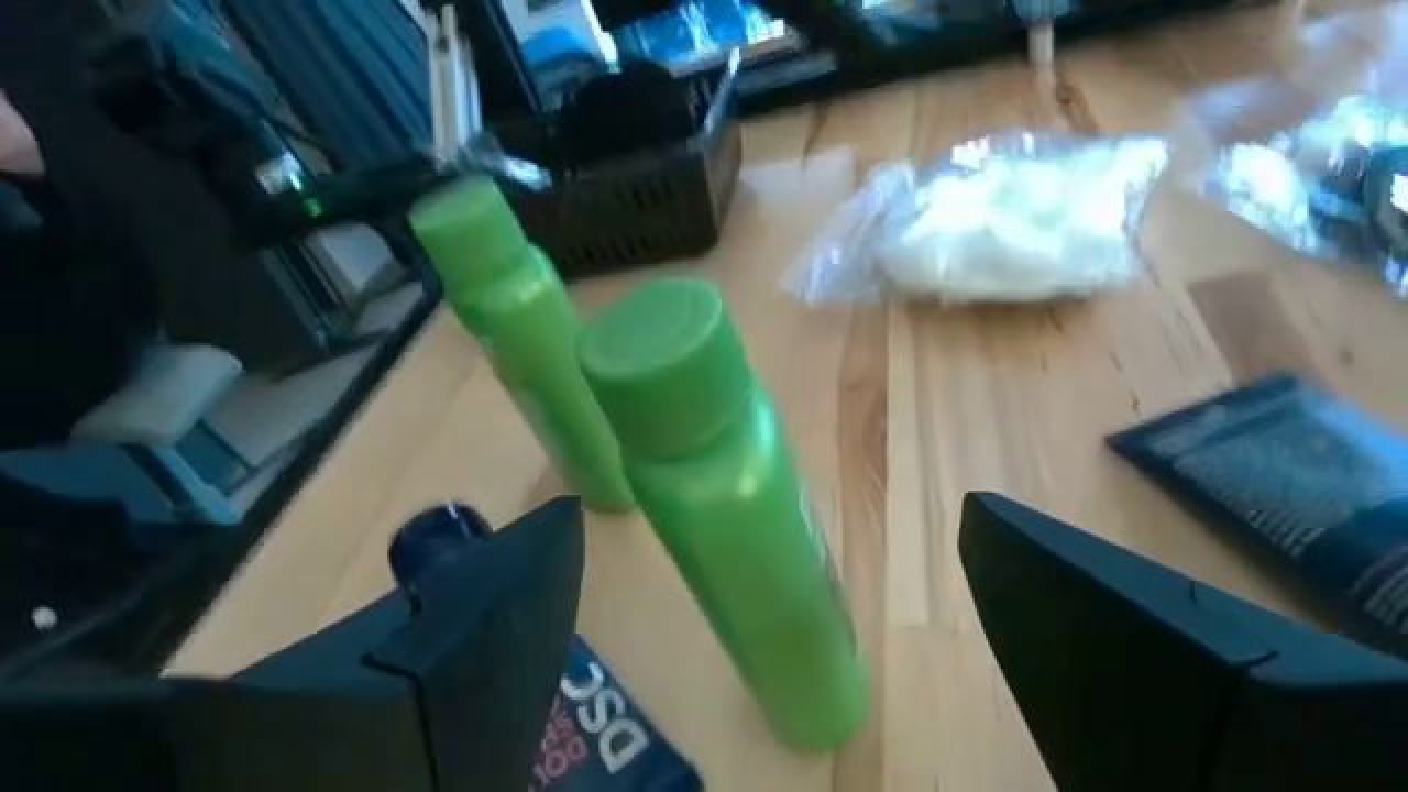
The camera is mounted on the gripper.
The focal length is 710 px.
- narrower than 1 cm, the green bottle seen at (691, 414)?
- no
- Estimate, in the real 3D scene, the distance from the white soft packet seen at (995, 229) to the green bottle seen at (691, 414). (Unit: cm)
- 15.7 cm
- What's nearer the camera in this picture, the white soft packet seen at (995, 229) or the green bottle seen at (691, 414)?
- the green bottle
